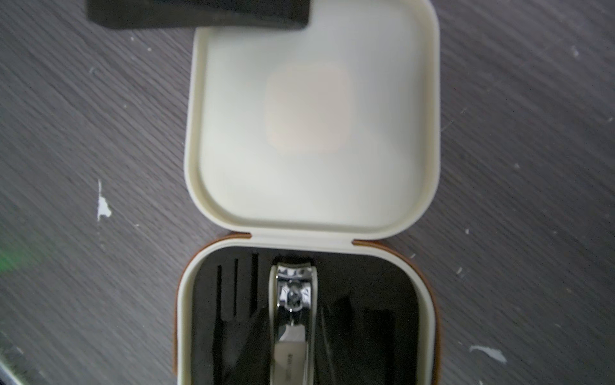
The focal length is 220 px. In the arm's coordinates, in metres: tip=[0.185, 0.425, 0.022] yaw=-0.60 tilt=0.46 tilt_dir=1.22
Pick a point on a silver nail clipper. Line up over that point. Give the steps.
Silver nail clipper: at (292, 292)
Where the gripper would land: (301, 316)
Gap right in the image ≈ -0.002 m
Gap up in the image ≈ 0.016 m
Image right, in the arm's axes = (cos(yaw), sin(yaw)) = (cos(-0.60), sin(-0.60)) = (0.825, -0.565)
Image up, in the arm's axes = (-sin(yaw), cos(yaw)) = (0.565, 0.825)
Move = gap right * image right + gap up * image up = -0.002 * (0.825, -0.565) + 0.016 * (0.565, 0.825) = (0.007, 0.014) m
New position = tip + move = (0.185, 0.425) + (0.007, 0.014) = (0.192, 0.439) m
Distance to move = sqrt(0.007^2 + 0.014^2) = 0.016 m
Already lined up (within 0.02 m)? 0.016 < 0.02, so yes
